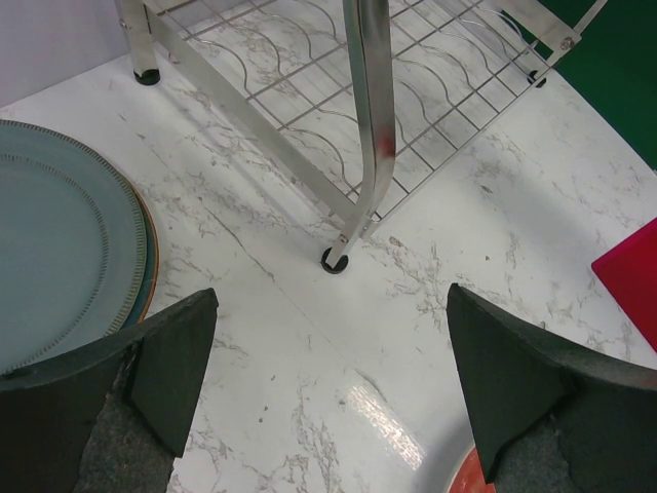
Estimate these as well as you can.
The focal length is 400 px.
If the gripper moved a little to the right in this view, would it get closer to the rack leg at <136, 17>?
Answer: no
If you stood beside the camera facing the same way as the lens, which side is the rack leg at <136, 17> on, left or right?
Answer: left
